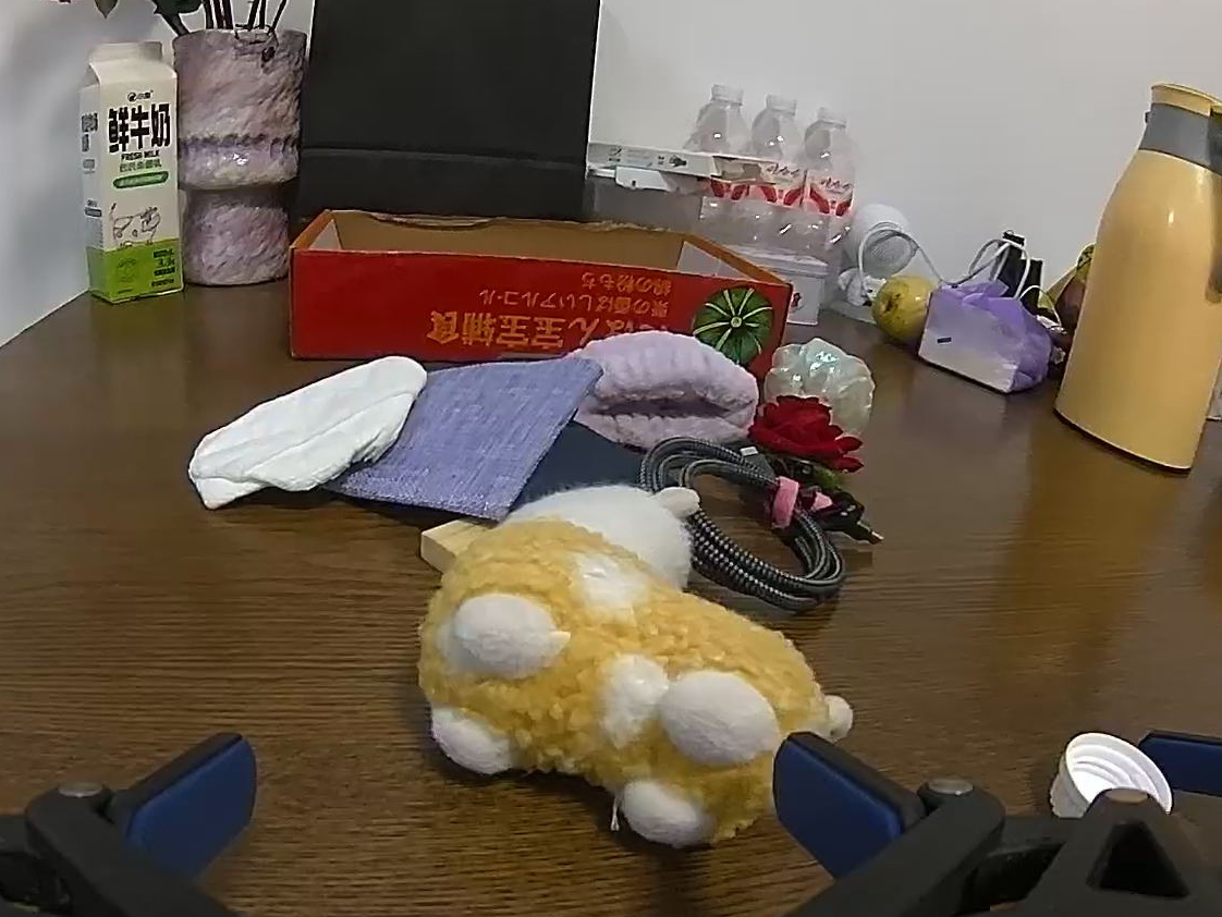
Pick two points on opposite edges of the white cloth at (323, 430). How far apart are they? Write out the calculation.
Actual span: about 10.5 cm
Endpoints: (193, 484), (420, 392)
Span in pixels = sqrt((420 - 193)^2 + (484 - 392)^2) = 245 px
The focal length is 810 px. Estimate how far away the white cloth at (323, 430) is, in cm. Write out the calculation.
Distance = focal length * actual span / span in pixels = 810 * 10.5 / 245 = 34.7 cm
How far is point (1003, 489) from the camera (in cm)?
42.2
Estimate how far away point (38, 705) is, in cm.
21.0
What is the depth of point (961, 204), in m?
0.820
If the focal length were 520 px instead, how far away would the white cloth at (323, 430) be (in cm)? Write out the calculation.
Distance = focal length * actual span / span in pixels = 520 * 10.5 / 245 = 22.3 cm
